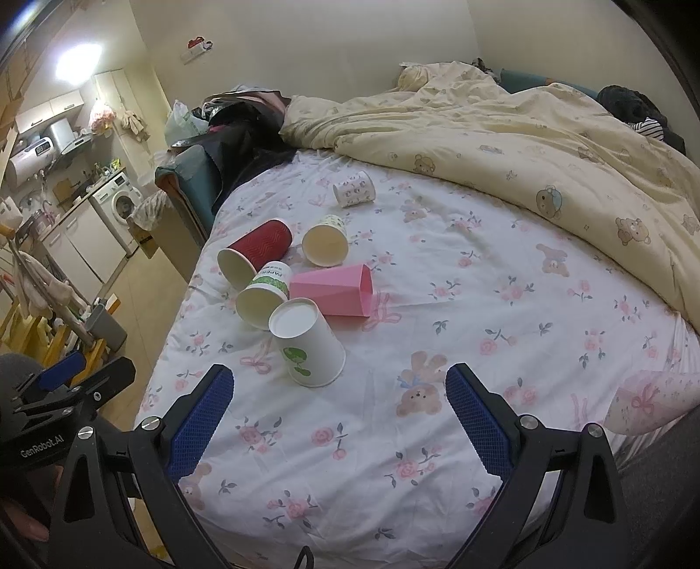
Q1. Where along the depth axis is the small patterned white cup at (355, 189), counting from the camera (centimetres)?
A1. The camera is 52 cm from the small patterned white cup at (355, 189).

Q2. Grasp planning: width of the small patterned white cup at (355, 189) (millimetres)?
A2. My estimate is 81 mm.

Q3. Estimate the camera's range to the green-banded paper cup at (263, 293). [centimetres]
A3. Its depth is about 32 cm.

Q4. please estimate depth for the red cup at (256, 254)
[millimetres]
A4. Maybe 398 mm.

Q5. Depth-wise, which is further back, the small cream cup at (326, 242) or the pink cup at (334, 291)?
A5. The farther one is the small cream cup.

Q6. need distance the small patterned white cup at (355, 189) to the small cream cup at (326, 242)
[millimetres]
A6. They're about 181 mm apart.

